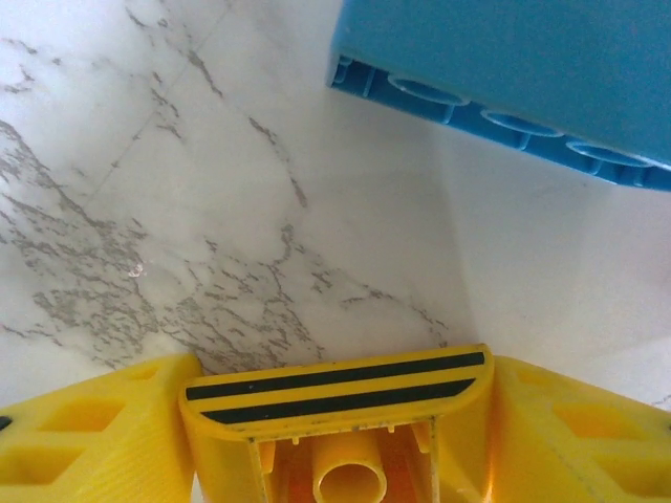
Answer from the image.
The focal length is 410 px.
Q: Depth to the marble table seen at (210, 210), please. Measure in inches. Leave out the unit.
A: 3.2
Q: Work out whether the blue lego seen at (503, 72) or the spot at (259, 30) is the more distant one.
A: spot at (259, 30)
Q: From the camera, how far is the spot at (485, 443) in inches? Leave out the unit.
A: 3.0
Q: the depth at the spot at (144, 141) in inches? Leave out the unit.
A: 3.0
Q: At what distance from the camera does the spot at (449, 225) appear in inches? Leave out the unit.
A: 3.3
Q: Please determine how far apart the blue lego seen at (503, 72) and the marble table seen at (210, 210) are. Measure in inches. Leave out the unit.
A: 2.2
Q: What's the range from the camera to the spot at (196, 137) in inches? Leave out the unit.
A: 3.0
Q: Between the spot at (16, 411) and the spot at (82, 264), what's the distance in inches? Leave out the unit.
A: 1.1
